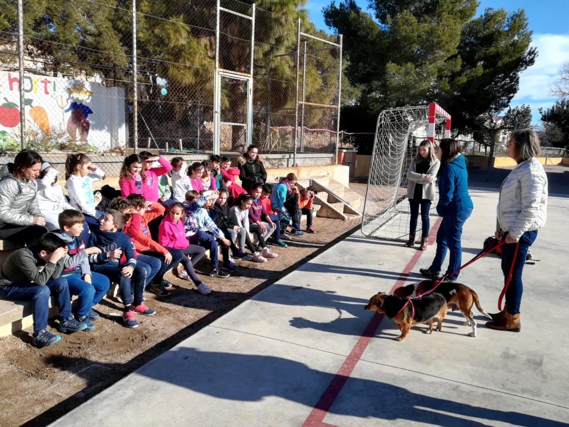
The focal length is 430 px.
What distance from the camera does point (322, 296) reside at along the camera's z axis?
483 cm

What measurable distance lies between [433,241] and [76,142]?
25.3 ft

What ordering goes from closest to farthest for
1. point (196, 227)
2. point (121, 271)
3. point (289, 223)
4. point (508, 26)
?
point (121, 271) → point (196, 227) → point (289, 223) → point (508, 26)

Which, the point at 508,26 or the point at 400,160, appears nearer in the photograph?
the point at 400,160

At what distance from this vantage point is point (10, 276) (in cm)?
385

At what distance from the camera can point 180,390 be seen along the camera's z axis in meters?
3.02

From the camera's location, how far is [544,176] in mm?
3778

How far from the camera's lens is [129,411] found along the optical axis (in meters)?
2.78

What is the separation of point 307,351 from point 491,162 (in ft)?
71.9

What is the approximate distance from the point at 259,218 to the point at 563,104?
141 ft

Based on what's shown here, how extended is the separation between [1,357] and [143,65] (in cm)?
921

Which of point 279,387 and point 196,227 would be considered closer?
point 279,387

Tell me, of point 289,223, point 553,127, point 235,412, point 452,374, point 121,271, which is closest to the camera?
point 235,412

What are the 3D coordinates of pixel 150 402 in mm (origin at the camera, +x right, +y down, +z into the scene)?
(-908, 1276, 2885)

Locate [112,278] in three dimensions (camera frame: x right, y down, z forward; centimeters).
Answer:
(-184, 70, 456)

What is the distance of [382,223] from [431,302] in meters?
4.97

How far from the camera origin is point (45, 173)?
500cm

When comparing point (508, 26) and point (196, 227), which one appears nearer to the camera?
point (196, 227)

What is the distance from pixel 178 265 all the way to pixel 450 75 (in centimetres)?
2145

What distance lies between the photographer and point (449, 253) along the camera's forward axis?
7.05 metres

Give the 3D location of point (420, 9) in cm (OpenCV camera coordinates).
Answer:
(726, -1084, 2267)

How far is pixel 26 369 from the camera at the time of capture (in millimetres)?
3554

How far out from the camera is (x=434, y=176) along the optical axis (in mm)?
6555
